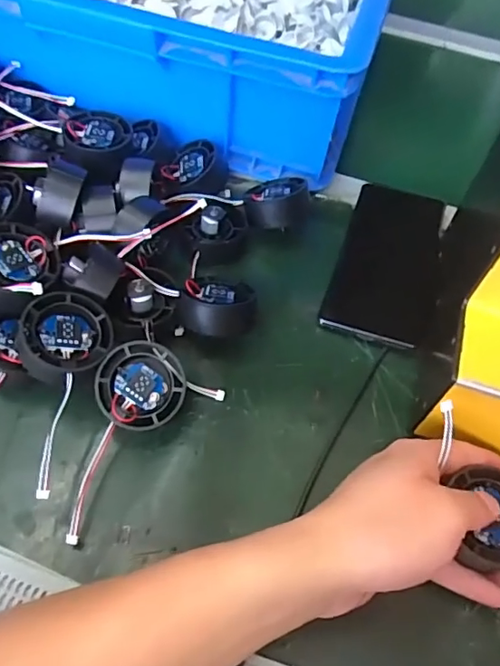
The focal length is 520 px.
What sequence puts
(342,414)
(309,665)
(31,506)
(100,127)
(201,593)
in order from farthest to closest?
(100,127) > (342,414) > (31,506) > (309,665) > (201,593)

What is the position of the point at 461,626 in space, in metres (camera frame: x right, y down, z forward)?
(0.116, 0.161, 0.288)

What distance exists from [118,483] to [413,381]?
0.209 meters

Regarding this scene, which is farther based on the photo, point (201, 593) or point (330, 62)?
point (330, 62)

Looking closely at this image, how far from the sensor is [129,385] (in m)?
0.317

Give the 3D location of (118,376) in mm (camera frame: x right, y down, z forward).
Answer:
(-80, 27, 318)

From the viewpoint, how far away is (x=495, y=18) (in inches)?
39.46

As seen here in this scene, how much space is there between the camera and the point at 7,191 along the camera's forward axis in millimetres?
398

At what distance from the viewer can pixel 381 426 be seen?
34.9 cm

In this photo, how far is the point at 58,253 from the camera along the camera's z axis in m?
0.350

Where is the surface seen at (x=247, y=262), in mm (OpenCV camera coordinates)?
(-2, -57, 430)

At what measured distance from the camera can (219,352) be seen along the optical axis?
1.208 feet

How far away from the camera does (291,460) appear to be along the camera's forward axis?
0.324 metres

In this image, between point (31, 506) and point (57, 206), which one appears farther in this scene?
point (57, 206)

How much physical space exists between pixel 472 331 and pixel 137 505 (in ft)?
0.712

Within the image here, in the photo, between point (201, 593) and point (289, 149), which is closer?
point (201, 593)

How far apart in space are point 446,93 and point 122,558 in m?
1.155

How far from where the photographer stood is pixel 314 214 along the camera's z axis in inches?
18.12

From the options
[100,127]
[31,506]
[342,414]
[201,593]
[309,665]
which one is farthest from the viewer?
[100,127]

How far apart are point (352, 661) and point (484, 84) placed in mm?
1110

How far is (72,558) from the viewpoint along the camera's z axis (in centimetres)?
28.5

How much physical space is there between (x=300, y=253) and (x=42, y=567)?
291 millimetres
